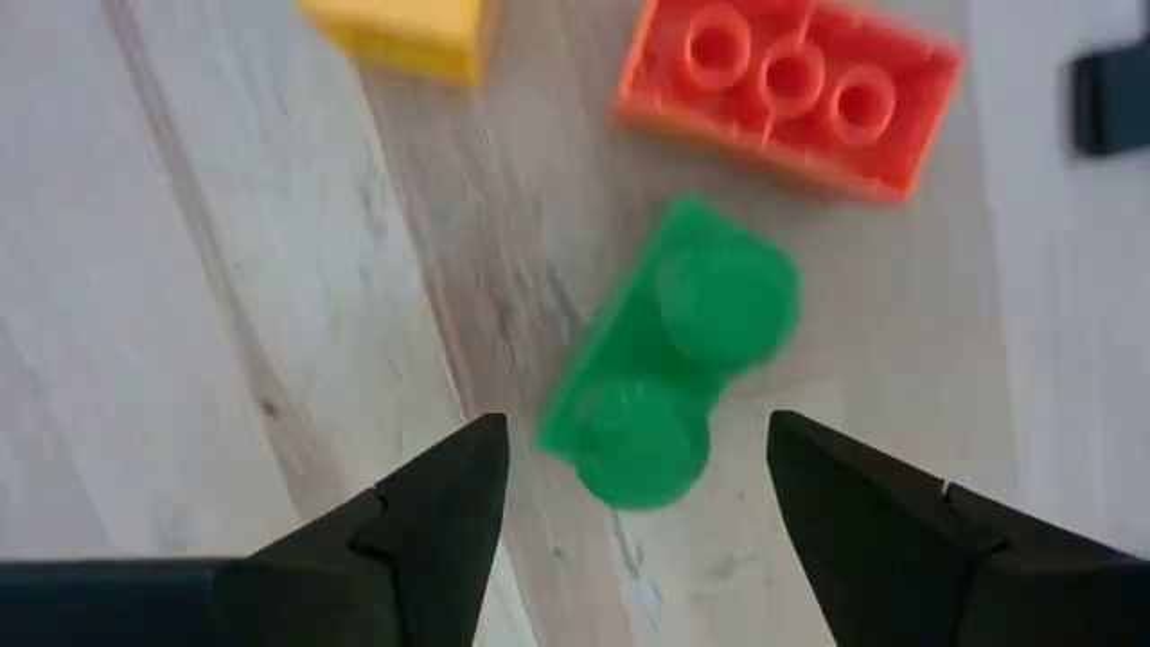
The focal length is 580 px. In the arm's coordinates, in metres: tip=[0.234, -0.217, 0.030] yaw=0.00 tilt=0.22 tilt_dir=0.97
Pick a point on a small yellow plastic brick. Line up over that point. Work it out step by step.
Small yellow plastic brick: pixel (414, 35)
Where the gripper would land: (632, 429)
Error right in the image ≈ -0.038 m
Error up in the image ≈ 0.070 m
Image right, in the arm's axes = (cos(yaw), sin(yaw)) = (cos(0.00), sin(0.00)) = (1.000, 0.000)
Image up, in the arm's axes = (-sin(yaw), cos(yaw)) = (0.000, 1.000)
Move = error right · image right + error up · image up = -0.038 · (1.000, 0.000) + 0.070 · (0.000, 1.000) = (-0.038, 0.070) m
Target = tip + move = (0.234, -0.217) + (-0.038, 0.070) = (0.196, -0.147) m
Length of the move = √((-0.038)² + 0.070²) = 0.080 m
Lined up before moving (within 0.02 m)? 0.080 ≥ 0.02, so no
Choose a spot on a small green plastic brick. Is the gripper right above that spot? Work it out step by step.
Small green plastic brick: pixel (696, 320)
Where the gripper would land: (632, 429)
Error right in the image ≈ 0.011 m
Error up in the image ≈ 0.021 m
Image right, in the arm's axes = (cos(yaw), sin(yaw)) = (cos(0.00), sin(0.00)) = (1.000, 0.000)
Image up, in the arm's axes = (-sin(yaw), cos(yaw)) = (0.000, 1.000)
Move = error right · image right + error up · image up = 0.011 · (1.000, 0.000) + 0.021 · (0.000, 1.000) = (0.011, 0.021) m
Target = tip + move = (0.234, -0.217) + (0.011, 0.021) = (0.245, -0.196) m
Length of the move = √(0.011² + 0.021²) = 0.024 m
Lined up (within 0.02 m)? 0.024 ≥ 0.02, so no
